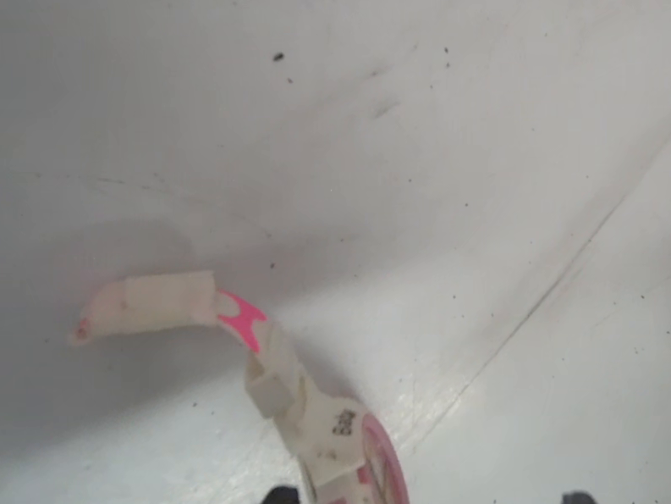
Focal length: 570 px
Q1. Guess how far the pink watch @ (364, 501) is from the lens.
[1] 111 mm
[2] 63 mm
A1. 1

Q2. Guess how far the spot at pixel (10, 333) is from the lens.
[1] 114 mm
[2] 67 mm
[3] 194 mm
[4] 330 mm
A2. 1

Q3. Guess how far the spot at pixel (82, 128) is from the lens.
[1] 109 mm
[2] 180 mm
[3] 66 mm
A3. 1

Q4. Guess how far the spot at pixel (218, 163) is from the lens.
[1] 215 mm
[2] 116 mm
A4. 2

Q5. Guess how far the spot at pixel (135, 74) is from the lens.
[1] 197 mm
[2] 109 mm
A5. 2

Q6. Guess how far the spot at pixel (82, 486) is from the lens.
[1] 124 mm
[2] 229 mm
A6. 1

